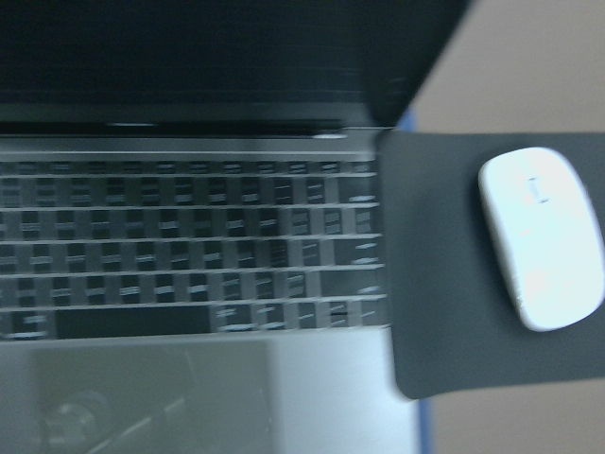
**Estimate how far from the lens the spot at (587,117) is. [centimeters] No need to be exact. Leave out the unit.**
32

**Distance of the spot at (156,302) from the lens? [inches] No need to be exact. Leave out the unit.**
11

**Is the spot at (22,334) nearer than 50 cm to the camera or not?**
yes

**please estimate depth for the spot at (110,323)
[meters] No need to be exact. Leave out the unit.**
0.27

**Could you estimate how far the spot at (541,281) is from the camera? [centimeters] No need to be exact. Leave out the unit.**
29

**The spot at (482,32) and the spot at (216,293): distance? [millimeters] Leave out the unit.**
264

